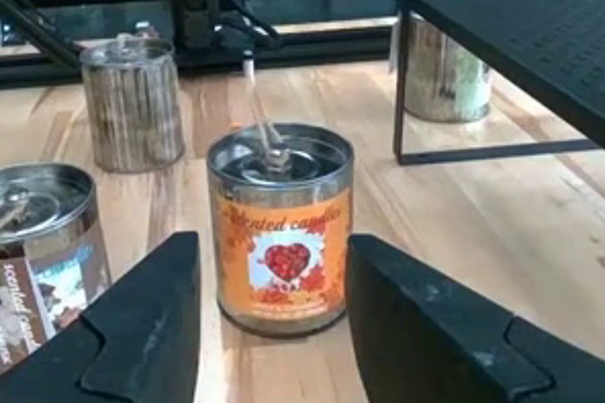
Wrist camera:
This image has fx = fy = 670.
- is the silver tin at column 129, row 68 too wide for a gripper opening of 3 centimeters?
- Yes
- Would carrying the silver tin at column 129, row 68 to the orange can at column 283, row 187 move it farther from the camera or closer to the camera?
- Closer
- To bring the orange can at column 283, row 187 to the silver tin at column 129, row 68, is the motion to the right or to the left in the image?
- Left
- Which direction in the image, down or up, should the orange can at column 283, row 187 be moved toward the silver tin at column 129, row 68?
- Up
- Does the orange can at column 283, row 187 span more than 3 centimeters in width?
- Yes
